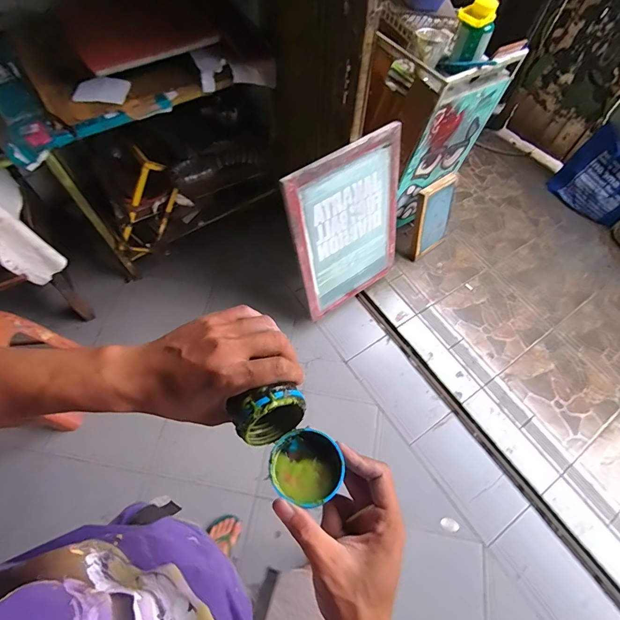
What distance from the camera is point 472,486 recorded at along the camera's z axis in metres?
1.379

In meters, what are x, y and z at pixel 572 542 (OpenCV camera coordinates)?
(0.921, 0.817, 1.308)

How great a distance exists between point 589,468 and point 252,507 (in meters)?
1.268

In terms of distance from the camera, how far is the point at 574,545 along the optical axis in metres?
1.304

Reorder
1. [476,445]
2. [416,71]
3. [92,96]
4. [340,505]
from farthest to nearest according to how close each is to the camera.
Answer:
1. [476,445]
2. [416,71]
3. [92,96]
4. [340,505]

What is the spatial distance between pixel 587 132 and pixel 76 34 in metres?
2.478

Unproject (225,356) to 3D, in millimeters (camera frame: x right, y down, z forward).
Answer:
(-66, 36, 291)

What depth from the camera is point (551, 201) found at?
2.145m

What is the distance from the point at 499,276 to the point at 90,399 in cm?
191.1

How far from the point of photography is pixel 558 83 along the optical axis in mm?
2110

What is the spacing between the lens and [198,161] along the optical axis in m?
1.400

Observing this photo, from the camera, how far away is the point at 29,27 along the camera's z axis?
1227 mm

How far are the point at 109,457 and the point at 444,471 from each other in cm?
126.9

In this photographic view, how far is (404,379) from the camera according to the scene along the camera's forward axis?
5.037 feet

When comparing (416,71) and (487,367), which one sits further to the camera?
(487,367)

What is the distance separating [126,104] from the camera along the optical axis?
1113 millimetres

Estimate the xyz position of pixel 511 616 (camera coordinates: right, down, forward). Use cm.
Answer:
(65.5, 99.8, 121.2)

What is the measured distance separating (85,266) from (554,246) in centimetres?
227.8

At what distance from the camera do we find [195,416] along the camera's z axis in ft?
1.012

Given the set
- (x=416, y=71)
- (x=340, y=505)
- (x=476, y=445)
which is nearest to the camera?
(x=340, y=505)

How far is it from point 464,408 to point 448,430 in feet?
0.375

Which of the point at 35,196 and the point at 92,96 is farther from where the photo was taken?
the point at 35,196

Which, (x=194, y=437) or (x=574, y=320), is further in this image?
(x=574, y=320)
